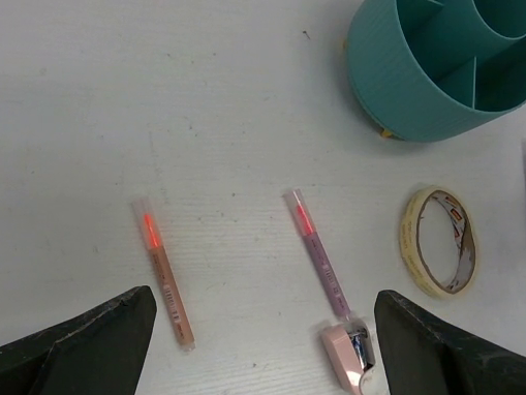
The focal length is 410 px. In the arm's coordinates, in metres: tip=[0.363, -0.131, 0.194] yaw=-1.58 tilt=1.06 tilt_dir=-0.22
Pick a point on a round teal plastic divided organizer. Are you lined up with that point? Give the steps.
Round teal plastic divided organizer: pixel (437, 67)
Where the gripper would land if lowered vertically: (191, 302)
Error right in the picture ~ 0.175 m
Error up in the picture ~ 0.188 m
Picture right, in the arm's axes = (cos(yaw), sin(yaw)) = (cos(-1.58), sin(-1.58)) = (-0.009, -1.000)
Picture up, in the arm's axes = (-sin(yaw), cos(yaw)) = (1.000, -0.009)
Move = error right * picture right + error up * picture up = 0.175 * (-0.009, -1.000) + 0.188 * (1.000, -0.009) = (0.186, -0.177) m
Goal = tip + move = (0.363, -0.131) + (0.186, -0.177) = (0.549, -0.308) m
Distance to move = sqrt(0.186**2 + (-0.177)**2) = 0.257 m
Lined up (within 0.02 m)? 0.257 >= 0.02, so no
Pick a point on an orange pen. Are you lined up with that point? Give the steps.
Orange pen: pixel (144, 211)
Where the gripper would land if lowered vertically: (191, 302)
Error right in the picture ~ -0.039 m
Error up in the picture ~ 0.068 m
Picture right, in the arm's axes = (cos(yaw), sin(yaw)) = (cos(-1.58), sin(-1.58)) = (-0.009, -1.000)
Picture up, in the arm's axes = (-sin(yaw), cos(yaw)) = (1.000, -0.009)
Move = error right * picture right + error up * picture up = -0.039 * (-0.009, -1.000) + 0.068 * (1.000, -0.009) = (0.068, 0.038) m
Goal = tip + move = (0.363, -0.131) + (0.068, 0.038) = (0.431, -0.093) m
Distance to move = sqrt(0.068**2 + 0.038**2) = 0.078 m
Lined up (within 0.02 m)? 0.078 >= 0.02, so no
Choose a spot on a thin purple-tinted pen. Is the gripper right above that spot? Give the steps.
Thin purple-tinted pen: pixel (292, 196)
Where the gripper would land if lowered vertically: (191, 302)
Error right in the picture ~ 0.079 m
Error up in the picture ~ 0.089 m
Picture right, in the arm's axes = (cos(yaw), sin(yaw)) = (cos(-1.58), sin(-1.58)) = (-0.009, -1.000)
Picture up, in the arm's axes = (-sin(yaw), cos(yaw)) = (1.000, -0.009)
Move = error right * picture right + error up * picture up = 0.079 * (-0.009, -1.000) + 0.089 * (1.000, -0.009) = (0.088, -0.080) m
Goal = tip + move = (0.363, -0.131) + (0.088, -0.080) = (0.451, -0.211) m
Distance to move = sqrt(0.088**2 + (-0.080)**2) = 0.119 m
Lined up (within 0.02 m)? 0.119 >= 0.02, so no
